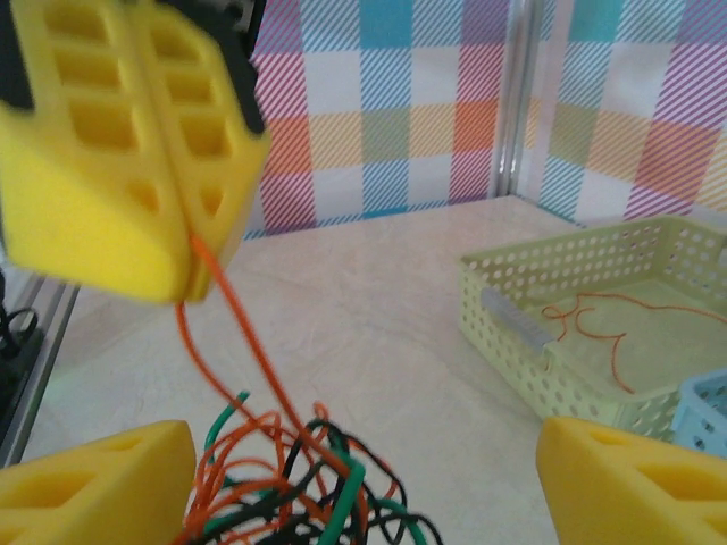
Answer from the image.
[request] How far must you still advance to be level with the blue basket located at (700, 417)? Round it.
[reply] The blue basket located at (700, 417) is 12 centimetres ahead.
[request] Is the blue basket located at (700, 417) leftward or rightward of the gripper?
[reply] My answer: right.
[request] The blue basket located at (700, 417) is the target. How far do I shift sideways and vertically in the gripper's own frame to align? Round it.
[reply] To center the blue basket located at (700, 417) on the tool axis, the gripper moves 19 centimetres to the right and 11 centimetres down.
